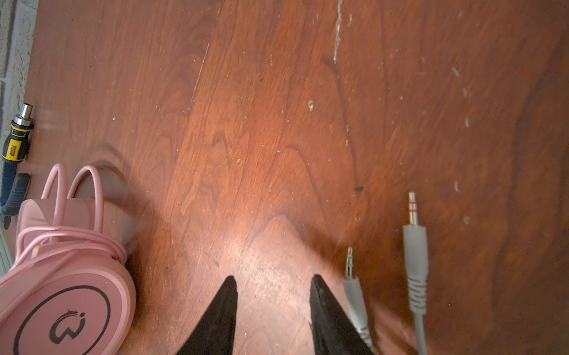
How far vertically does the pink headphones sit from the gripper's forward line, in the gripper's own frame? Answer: Around 6.6 cm down, I think.
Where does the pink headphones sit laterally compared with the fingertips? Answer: 15.8 cm left.
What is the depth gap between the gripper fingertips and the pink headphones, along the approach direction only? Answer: 3.7 cm ahead.
